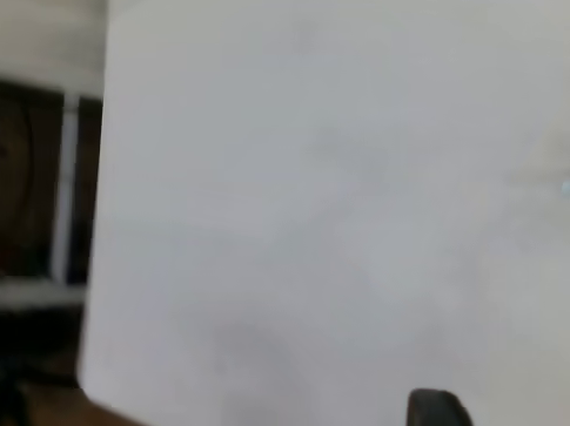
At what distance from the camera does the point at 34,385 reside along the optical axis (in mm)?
1910

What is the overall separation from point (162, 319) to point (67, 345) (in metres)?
1.197

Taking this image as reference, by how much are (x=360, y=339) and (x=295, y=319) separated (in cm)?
7.4

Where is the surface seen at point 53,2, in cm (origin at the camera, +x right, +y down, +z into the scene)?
(-28.6, -25.9, 89.0)

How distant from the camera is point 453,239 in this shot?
583 mm

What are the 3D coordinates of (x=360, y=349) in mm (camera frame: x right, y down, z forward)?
(67, 122, 637)

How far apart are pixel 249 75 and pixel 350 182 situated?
0.168m

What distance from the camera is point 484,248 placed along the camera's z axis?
1.858 ft

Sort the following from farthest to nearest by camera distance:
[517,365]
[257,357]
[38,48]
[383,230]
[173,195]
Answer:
[38,48] → [173,195] → [257,357] → [383,230] → [517,365]

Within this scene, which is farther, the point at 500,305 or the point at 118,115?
the point at 118,115

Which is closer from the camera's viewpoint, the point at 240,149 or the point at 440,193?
the point at 440,193

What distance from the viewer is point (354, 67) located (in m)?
0.649

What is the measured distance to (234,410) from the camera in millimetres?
731

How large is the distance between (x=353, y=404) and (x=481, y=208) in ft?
0.690

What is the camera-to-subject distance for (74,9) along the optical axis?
91.1 centimetres

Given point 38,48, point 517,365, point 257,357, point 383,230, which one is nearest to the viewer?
point 517,365

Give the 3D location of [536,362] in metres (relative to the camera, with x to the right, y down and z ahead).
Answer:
(0.186, 0.111, 0.539)

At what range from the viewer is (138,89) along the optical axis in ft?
2.781

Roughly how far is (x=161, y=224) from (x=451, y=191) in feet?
1.182

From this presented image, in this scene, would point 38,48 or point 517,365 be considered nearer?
point 517,365

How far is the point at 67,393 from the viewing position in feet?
6.819

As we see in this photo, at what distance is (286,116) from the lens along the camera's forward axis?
0.699 metres
